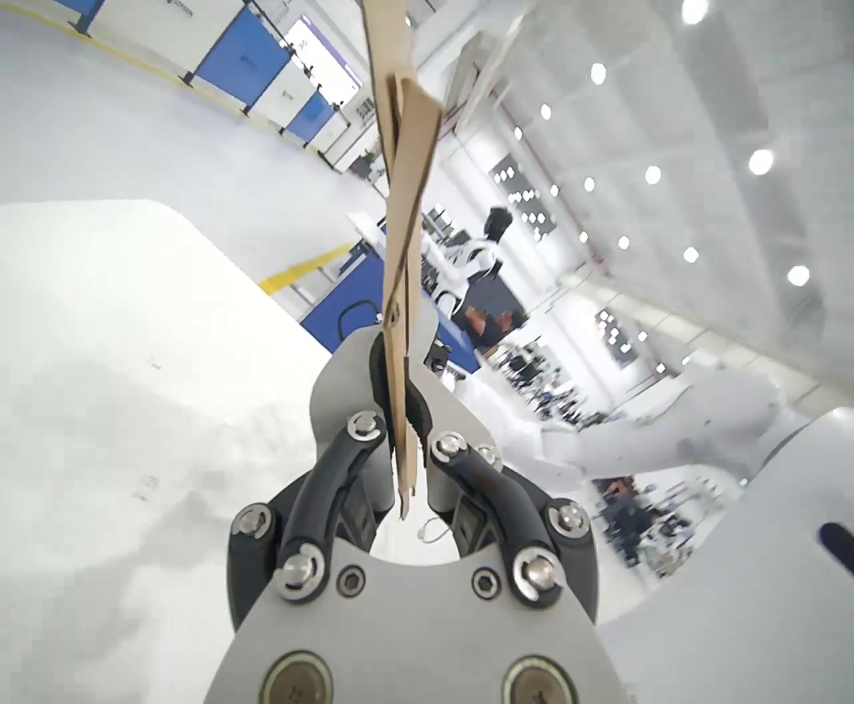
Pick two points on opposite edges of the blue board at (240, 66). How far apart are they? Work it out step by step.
Physical size ≈ 86.1 cm
Endpoints: (222, 89), (268, 31)
Size in the image = √((268 - 222)² + (89 - 31)²) = 74 px
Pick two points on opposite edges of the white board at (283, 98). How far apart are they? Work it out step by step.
Physical size ≈ 83.3 cm
Endpoints: (268, 118), (304, 74)
Size in the image = √((304 - 268)² + (118 - 74)²) = 57 px
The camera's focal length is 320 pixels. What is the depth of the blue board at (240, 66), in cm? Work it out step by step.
Distance from the camera = focal length × physical size / size in the image = 320 × 86.1 / 74 = 372.3 cm
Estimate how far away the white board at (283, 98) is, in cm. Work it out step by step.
Distance from the camera = focal length × physical size / size in the image = 320 × 83.3 / 57 = 467.6 cm
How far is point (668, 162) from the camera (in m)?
6.235
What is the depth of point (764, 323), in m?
6.729
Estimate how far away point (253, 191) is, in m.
2.797
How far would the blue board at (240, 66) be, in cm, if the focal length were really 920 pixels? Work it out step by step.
Distance from the camera = focal length × physical size / size in the image = 920 × 86.1 / 74 = 1070.4 cm
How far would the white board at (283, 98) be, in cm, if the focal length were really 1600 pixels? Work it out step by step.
Distance from the camera = focal length × physical size / size in the image = 1600 × 83.3 / 57 = 2338.2 cm
